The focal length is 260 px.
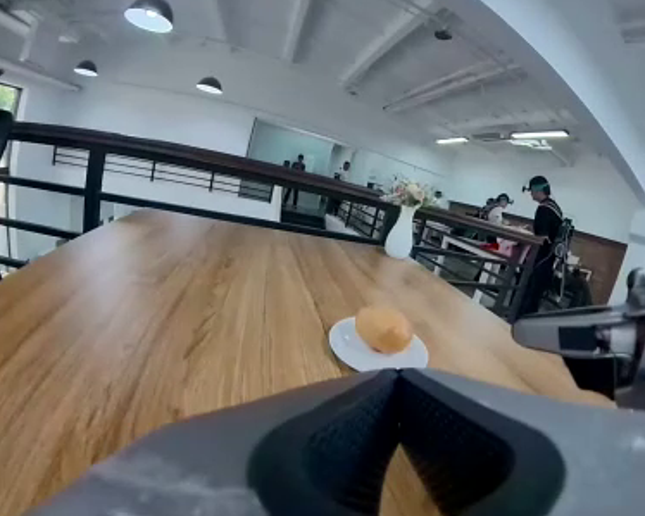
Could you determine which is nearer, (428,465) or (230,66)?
(428,465)

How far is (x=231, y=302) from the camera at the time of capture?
433 mm

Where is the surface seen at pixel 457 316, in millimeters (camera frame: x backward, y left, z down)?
(-543, -306, 143)

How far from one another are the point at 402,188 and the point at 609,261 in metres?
4.896

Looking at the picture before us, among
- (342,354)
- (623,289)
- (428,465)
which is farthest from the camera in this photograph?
(623,289)

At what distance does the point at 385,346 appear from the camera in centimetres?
35.3

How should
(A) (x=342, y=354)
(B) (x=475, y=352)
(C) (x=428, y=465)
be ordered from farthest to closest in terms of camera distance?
(B) (x=475, y=352) → (A) (x=342, y=354) → (C) (x=428, y=465)

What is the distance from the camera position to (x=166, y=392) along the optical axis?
0.794ft

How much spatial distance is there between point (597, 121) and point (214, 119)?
610.6 centimetres

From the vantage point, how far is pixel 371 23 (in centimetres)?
280.7

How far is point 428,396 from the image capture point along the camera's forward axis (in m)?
0.083

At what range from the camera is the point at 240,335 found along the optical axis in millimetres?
360

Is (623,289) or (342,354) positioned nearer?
(342,354)

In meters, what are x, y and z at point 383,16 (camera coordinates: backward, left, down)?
(-2.571, -0.640, -3.220)

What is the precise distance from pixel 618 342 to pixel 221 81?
242.03 inches

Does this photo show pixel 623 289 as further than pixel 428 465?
Yes

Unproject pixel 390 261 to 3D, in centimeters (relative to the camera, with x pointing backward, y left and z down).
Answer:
(-87.2, -23.2, 1.4)

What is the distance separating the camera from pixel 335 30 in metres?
3.263

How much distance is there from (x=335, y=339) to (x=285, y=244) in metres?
0.477

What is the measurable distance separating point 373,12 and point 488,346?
4.051 m

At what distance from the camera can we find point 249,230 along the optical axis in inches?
33.97

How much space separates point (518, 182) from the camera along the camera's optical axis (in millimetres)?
4160

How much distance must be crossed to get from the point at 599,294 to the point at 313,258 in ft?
16.984
